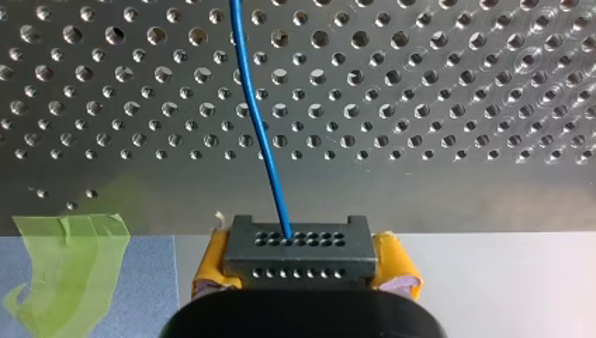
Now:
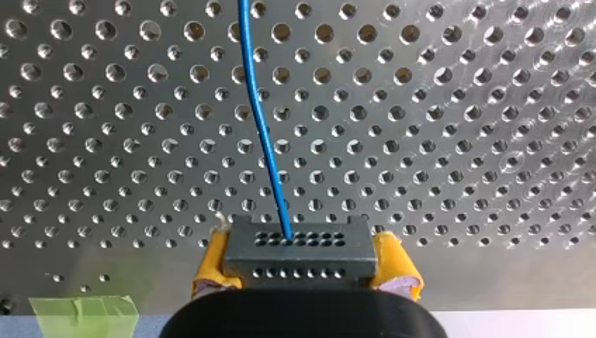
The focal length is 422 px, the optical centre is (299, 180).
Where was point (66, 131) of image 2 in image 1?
[41, 18]
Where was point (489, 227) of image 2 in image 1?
[500, 140]
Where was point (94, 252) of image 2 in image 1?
[79, 165]
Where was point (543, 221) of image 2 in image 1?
[556, 132]
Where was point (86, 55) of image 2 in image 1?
out of view
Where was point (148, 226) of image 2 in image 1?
[136, 134]
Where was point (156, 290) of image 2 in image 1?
[148, 208]
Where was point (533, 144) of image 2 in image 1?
[552, 41]
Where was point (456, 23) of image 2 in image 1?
out of view
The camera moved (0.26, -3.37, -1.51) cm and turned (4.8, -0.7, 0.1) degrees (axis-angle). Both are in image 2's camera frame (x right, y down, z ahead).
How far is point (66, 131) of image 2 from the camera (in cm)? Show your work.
Same point in image 1: (41, 18)
Lens distortion: small
Without the rotation = (41, 18) rotated by (-4.8, 0.7, -0.1) degrees = (55, 59)
Shift in y = 59 - 131 = -72 px
Pixels from centre = 59 - 180 = -121 px
Depth = (focal length * move down - pixels from centre * move ahead) / shift = (422 * (-3.37) - (-121) * (-1.51)) / (-72) = (-1422.14 - 182.71) / (-72) = -1604.85 / (-72) = 22.3 cm
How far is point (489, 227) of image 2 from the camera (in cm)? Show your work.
Same point in image 1: (500, 140)
Lens distortion: small
Without the rotation = (500, 140) rotated by (-4.8, 0.7, -0.1) degrees = (505, 175)
Shift in y = 175 - 227 = -52 px
Pixels from centre = 175 - 180 = -5 px
Depth = (focal length * move down - pixels from centre * move ahead) / shift = (422 * (-3.37) - (-5) * (-1.51)) / (-52) = (-1422.14 - 7.55) / (-52) = -1429.69 / (-52) = 27.5 cm
